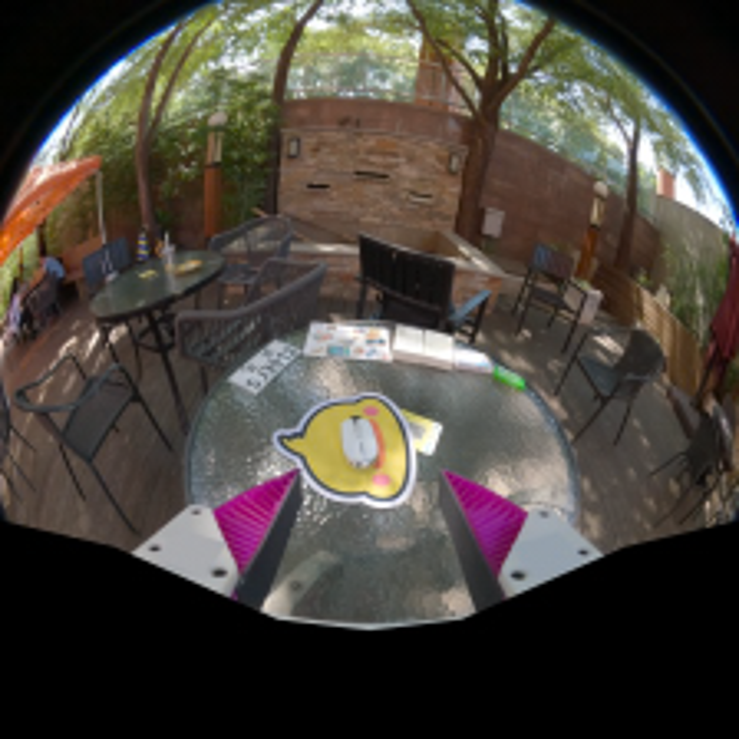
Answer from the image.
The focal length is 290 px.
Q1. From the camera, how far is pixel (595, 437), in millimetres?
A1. 1505 mm.

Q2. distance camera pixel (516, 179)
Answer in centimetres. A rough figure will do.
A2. 343 cm.

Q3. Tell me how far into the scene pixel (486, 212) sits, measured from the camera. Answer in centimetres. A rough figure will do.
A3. 375 cm.

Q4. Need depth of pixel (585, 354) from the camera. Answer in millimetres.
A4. 2403 mm.

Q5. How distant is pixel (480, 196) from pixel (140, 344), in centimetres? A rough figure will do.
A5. 428 cm.

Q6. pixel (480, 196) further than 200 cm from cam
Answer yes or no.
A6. Yes.

